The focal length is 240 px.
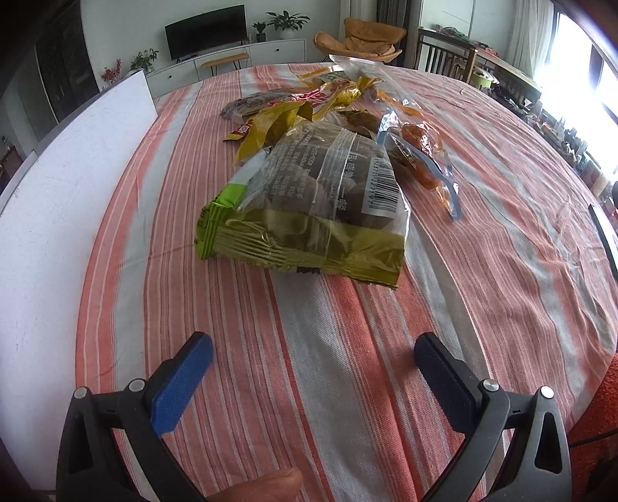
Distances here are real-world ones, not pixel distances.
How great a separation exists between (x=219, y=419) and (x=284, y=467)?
0.04m

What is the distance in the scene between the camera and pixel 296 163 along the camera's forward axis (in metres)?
0.10

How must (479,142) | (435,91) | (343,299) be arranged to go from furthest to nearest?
1. (435,91)
2. (479,142)
3. (343,299)

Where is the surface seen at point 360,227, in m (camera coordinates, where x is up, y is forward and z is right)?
(0.014, 0.086, 0.018)

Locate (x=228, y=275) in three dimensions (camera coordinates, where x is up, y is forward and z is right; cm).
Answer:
(-0.6, 13.2, -4.8)

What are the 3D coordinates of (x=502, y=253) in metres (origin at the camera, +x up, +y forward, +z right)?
(0.009, 0.139, 0.146)

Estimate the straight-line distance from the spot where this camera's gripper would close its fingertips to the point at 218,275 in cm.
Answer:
6.2

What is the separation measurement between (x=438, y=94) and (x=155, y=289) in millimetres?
546

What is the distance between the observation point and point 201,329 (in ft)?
0.38

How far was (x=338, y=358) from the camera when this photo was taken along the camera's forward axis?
0.355 ft

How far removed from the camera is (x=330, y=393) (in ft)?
0.33

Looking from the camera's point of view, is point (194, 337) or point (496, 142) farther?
point (496, 142)

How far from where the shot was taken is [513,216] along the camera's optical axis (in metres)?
0.16

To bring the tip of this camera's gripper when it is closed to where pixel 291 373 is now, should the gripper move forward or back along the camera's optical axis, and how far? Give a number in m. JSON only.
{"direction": "back", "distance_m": 0.026}

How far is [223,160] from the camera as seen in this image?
0.19 metres

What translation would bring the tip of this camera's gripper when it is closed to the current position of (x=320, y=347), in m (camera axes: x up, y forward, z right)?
(-0.005, -0.019, 0.004)

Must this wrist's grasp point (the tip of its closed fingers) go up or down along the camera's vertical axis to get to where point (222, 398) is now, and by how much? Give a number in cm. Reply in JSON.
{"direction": "down", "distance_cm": 3.0}

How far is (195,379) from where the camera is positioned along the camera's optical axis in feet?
0.28

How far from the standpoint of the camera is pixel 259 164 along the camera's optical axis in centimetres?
11.2

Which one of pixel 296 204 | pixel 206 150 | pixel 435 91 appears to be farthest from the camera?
pixel 435 91

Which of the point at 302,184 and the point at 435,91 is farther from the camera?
the point at 435,91

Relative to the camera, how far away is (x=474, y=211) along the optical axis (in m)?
0.16

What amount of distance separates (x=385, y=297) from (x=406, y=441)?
78 millimetres

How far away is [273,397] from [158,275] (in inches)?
4.09

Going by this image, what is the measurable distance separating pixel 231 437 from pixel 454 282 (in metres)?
0.15

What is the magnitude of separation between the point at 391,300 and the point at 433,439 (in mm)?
80
